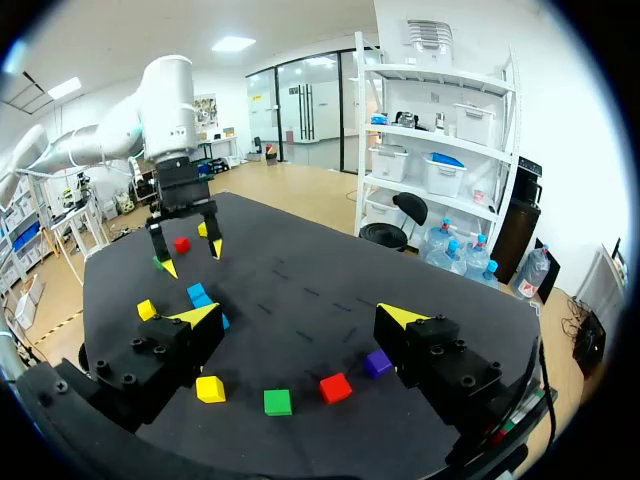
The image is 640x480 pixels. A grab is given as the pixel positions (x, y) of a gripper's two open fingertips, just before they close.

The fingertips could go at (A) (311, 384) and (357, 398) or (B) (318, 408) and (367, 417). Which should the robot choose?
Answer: A

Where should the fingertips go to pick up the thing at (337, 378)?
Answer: [[314, 399], [352, 383]]

